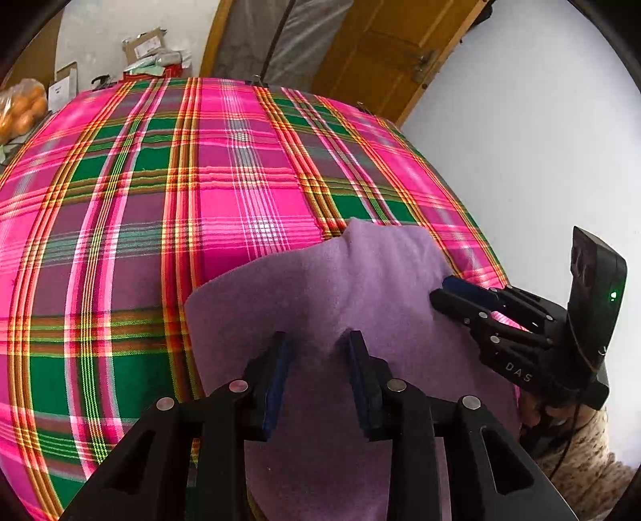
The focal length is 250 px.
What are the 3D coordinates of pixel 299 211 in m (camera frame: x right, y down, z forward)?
(-0.018, -0.056, 0.214)

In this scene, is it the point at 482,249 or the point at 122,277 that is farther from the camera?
the point at 482,249

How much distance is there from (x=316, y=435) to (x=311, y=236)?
0.149m

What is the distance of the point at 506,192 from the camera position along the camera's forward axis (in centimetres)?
74.2

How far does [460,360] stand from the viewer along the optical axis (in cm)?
15.5

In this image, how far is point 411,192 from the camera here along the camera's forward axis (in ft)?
1.063

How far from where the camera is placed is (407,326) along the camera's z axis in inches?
6.09

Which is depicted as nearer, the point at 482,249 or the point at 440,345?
the point at 440,345

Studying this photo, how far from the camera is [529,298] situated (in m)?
0.169

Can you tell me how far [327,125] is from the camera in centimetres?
35.4

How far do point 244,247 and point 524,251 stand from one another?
102.2 cm

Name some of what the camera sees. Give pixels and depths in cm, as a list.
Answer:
- plaid bed [120,241]: 13.4 cm
- purple cloth [321,297]: 13.4 cm

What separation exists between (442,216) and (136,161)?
39.4 centimetres

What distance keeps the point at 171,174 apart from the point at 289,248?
0.132 metres

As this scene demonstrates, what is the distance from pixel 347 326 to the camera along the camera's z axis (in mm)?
132

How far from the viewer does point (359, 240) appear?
174mm

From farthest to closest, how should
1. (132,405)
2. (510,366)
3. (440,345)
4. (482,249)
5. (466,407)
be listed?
1. (482,249)
2. (440,345)
3. (510,366)
4. (132,405)
5. (466,407)

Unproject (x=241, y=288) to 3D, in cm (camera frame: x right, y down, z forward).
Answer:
(-4.0, 0.7, 12.3)
